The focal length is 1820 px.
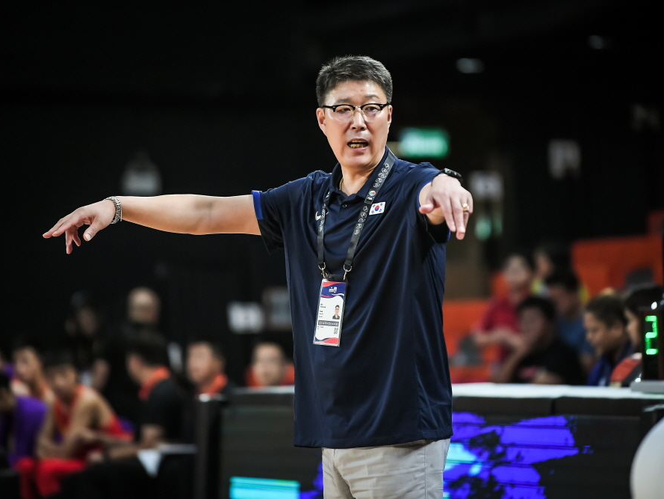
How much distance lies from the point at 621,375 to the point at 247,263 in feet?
42.9

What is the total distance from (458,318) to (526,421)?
1375cm

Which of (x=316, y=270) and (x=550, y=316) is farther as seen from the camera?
(x=550, y=316)

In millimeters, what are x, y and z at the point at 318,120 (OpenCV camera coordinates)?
(-34, -325, 4558)

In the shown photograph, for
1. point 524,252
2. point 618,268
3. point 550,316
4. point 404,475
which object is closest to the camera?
point 404,475

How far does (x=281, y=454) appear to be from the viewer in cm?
729

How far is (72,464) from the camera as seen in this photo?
1203 centimetres

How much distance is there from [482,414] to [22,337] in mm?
11247

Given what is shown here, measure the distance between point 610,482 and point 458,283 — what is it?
69.1 feet

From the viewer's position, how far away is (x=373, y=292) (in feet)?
13.5

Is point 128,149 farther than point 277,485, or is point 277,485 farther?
point 128,149

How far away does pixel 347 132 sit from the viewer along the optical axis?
14.0 feet

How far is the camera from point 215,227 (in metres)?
4.83

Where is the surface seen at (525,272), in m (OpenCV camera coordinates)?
(1.42, 0.17, 13.33)

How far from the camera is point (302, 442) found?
424 cm

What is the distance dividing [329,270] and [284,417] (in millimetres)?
3111

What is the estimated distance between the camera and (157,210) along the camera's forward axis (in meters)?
4.70

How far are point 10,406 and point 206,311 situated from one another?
424cm

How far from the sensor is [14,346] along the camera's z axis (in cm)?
1832

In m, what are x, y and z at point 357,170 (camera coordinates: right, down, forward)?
(0.06, -0.19, 4.34)

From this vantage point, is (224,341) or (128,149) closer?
(224,341)

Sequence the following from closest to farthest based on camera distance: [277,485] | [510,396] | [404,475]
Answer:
[404,475] < [510,396] < [277,485]

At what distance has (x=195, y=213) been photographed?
187 inches
